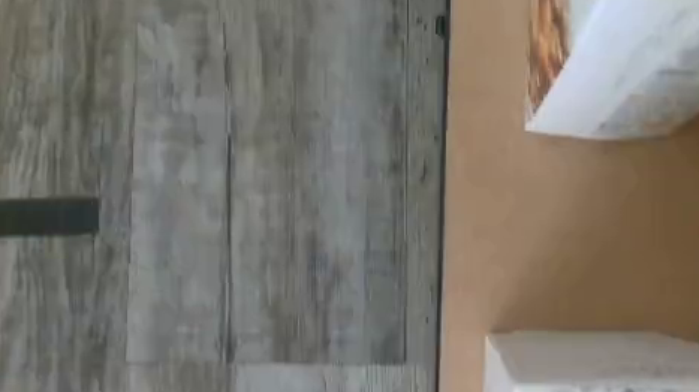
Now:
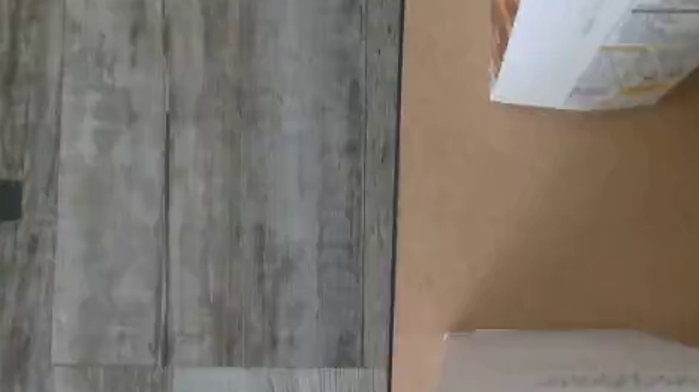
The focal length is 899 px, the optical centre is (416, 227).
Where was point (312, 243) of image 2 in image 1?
[359, 252]
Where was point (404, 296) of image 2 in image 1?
[450, 301]
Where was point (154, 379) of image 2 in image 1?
[220, 375]
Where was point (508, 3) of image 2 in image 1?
[551, 59]
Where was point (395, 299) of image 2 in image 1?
[442, 304]
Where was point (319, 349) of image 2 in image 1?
[366, 347]
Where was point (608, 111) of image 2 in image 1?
[628, 139]
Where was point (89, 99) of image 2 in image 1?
[158, 124]
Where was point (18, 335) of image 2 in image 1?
[96, 336]
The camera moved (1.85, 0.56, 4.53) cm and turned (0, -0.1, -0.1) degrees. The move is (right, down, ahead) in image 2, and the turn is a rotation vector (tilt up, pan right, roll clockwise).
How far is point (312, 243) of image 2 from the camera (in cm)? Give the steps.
Match in image 1: (359, 252)
Lens distortion: small
Corrected for the turn = (359, 252) rotated by (0, 0.1, 0.1) degrees = (361, 252)
Parallax in x = 361 − 312 = 49 px
Pixels from centre = 361 − 416 = -55 px
Depth = (focal length × move right − pixels from centre × move ahead) ÷ parallax = (899 × 1.85 − (-55) × 4.53) ÷ 49 = (1663.15 − (-249.15)) ÷ 49 = 1912.3 ÷ 49 = 39.0 cm
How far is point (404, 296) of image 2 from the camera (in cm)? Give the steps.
Match in image 1: (450, 301)
Lens distortion: small
Corrected for the turn = (450, 301) rotated by (0, 0.1, 0.1) degrees = (451, 301)
Parallax in x = 451 − 404 = 47 px
Pixels from centre = 451 − 416 = 35 px
Depth = (focal length × move right − pixels from centre × move ahead) ÷ parallax = (899 × 1.85 − 35 × 4.53) ÷ 47 = (1663.15 − 158.55) ÷ 47 = 1504.6 ÷ 47 = 32.0 cm
